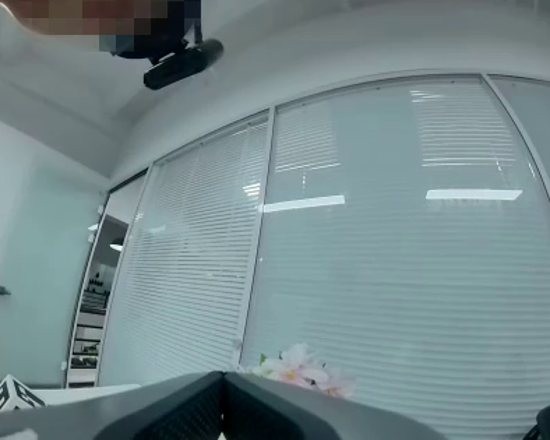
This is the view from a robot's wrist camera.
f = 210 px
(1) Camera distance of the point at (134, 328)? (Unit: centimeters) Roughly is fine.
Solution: 92 cm
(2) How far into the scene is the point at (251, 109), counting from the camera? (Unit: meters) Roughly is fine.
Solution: 1.31 m
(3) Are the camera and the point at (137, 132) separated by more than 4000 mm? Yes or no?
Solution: No
